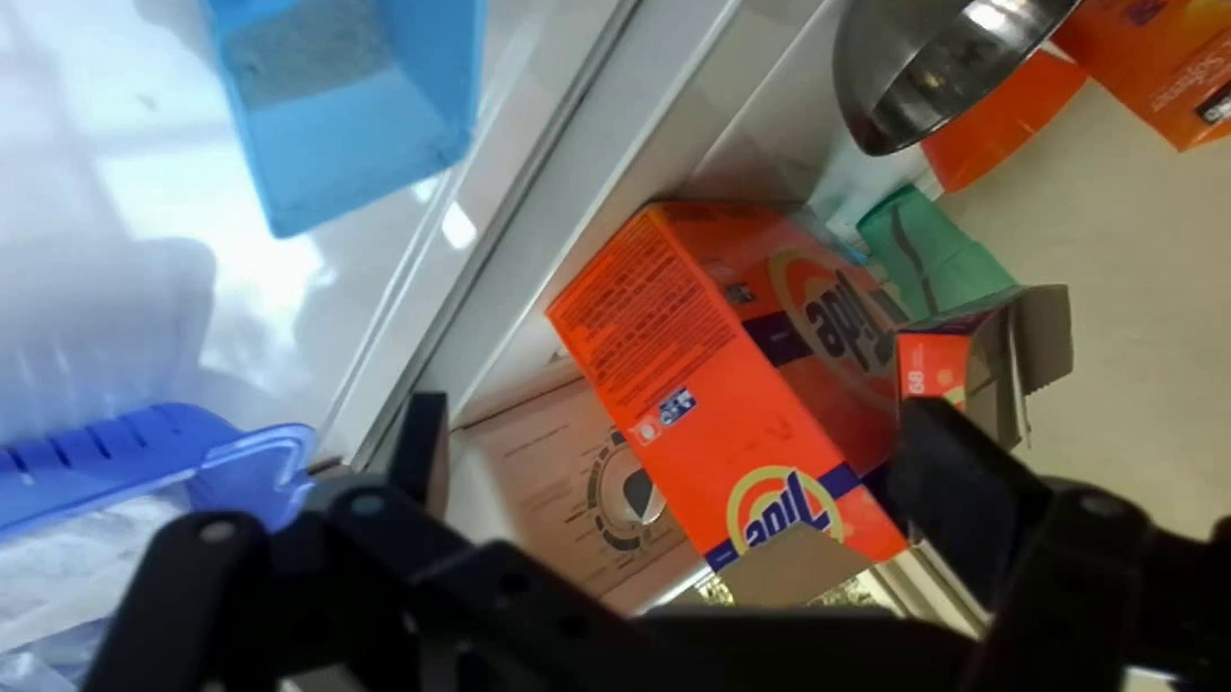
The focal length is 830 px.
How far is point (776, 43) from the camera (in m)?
0.386
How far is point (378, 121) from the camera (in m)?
0.263
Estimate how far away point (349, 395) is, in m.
0.436
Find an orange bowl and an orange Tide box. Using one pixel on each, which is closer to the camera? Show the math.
Orange bowl: pixel (1005, 126), depth ≈ 59.7 cm
Orange Tide box: pixel (721, 375), depth ≈ 43.4 cm
Comparison: 43.4 < 59.7
Closer: orange Tide box
